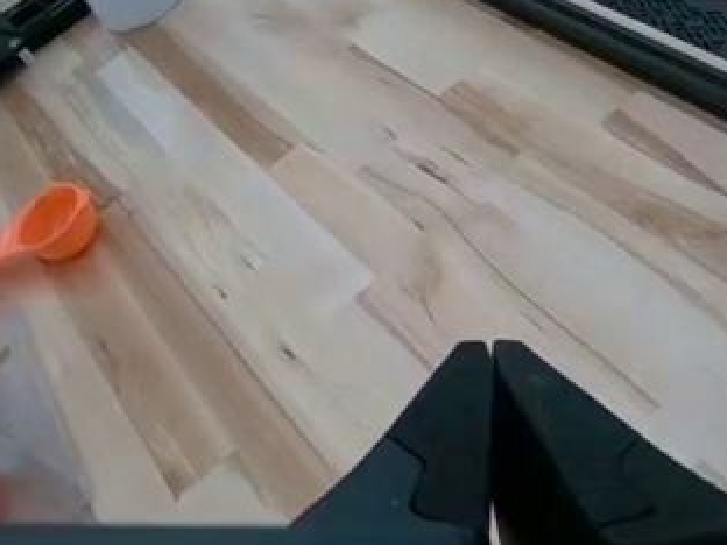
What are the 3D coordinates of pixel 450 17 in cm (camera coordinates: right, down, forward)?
(7.4, -21.3, 62.3)

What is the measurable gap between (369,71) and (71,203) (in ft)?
0.845

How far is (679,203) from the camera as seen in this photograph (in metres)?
0.449

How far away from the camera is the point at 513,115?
0.536 metres

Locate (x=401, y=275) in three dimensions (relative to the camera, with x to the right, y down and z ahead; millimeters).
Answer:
(26, 2, 489)

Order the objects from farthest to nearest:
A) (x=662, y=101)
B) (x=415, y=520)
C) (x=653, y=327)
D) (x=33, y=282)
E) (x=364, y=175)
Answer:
(x=33, y=282) → (x=364, y=175) → (x=662, y=101) → (x=653, y=327) → (x=415, y=520)

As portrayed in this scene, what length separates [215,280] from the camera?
21.38 inches

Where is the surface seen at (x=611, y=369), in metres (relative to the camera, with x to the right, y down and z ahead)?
(0.136, 0.052, 0.406)

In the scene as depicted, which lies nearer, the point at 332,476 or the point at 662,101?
the point at 332,476

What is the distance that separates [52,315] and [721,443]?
0.463m

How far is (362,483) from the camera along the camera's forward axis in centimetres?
6.7

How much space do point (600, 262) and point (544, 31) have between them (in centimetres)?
22.2

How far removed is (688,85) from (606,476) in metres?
0.483

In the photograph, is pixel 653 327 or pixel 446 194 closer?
pixel 653 327

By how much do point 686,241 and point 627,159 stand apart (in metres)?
0.074

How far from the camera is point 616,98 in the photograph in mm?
512

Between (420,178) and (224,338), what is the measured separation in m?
0.172

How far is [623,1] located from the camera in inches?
38.56

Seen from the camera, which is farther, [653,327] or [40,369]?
[40,369]

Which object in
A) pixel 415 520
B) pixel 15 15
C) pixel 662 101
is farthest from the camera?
pixel 15 15

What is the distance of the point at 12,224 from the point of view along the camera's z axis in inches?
24.63

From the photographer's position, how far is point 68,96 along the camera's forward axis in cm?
75.0

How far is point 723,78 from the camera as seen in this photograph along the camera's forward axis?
1.569 ft
